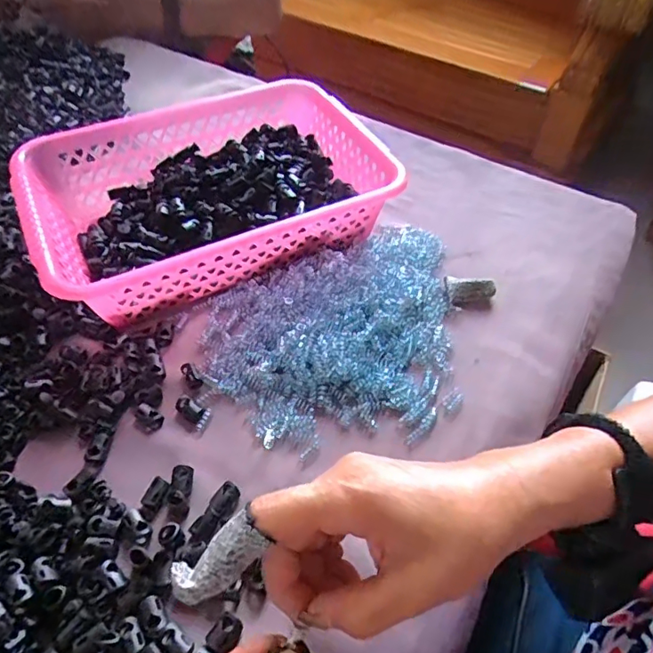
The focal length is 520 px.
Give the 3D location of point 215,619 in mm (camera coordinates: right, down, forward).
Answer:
(-63, 167, 296)

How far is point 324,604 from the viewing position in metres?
0.24

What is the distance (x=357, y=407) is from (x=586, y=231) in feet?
1.05

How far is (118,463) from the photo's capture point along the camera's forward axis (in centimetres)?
35.5

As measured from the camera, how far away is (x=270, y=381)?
395mm

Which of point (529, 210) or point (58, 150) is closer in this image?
point (58, 150)

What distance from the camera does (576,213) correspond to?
550 mm

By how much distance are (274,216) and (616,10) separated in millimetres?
735

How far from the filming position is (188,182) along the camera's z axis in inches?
19.45

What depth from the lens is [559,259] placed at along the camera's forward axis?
19.55 inches

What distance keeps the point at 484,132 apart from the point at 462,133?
0.07m

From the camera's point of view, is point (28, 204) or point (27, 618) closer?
point (27, 618)

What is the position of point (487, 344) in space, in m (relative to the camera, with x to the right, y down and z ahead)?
(0.134, 0.015, 0.429)

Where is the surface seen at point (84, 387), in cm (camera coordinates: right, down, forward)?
(-17.9, 4.5, 38.5)

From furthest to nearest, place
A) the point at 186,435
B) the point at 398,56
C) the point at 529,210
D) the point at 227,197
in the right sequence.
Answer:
the point at 398,56 > the point at 529,210 > the point at 227,197 > the point at 186,435

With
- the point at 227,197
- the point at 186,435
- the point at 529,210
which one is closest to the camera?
the point at 186,435

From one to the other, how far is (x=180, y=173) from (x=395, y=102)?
1.12 m

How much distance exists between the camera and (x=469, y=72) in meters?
1.24

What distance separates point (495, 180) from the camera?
58.7cm

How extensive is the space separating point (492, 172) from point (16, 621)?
0.58m

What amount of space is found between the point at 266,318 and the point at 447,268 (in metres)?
0.19

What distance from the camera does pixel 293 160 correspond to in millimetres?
522

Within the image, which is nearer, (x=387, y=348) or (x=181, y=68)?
(x=387, y=348)
